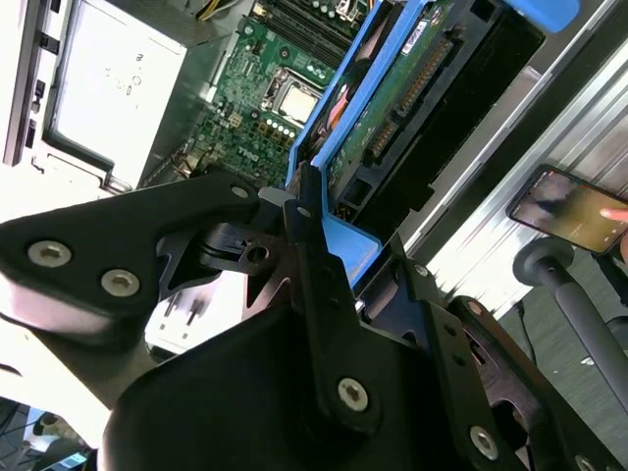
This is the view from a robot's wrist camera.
Is the surface at x=126, y=64 in excess of 17 centimetres from the lens? Yes or no?
Answer: yes
Is the surface at x=523, y=129 in excess of 17 centimetres from the lens? Yes or no?
Answer: yes
Is the surface at x=184, y=103 in excess of 90 centimetres from the lens? Yes or no?
Answer: no
Is the surface at x=289, y=415 in excess of 10 centimetres from the lens? Yes or no?
Answer: no
Is the surface at x=214, y=16 in excess of 20 centimetres from the lens? Yes or no?
Answer: yes
Is the surface at x=483, y=437 in excess of 10 centimetres from the lens? Yes or no?
Answer: no
Guess how far the surface at x=569, y=101 is from the lens.
Answer: The range from the camera to the surface at x=569, y=101 is 27.6 centimetres.
